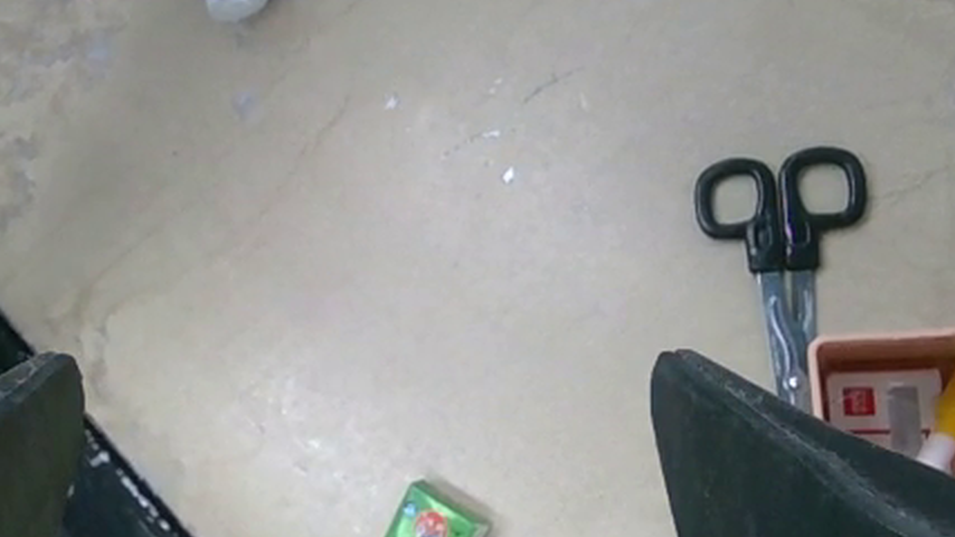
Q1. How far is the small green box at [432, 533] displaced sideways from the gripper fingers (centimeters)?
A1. right 2.5cm

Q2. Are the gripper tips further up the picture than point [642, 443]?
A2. yes

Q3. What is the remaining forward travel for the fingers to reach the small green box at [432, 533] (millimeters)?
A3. approximately 86mm

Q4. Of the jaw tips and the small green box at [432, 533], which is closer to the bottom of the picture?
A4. the small green box at [432, 533]

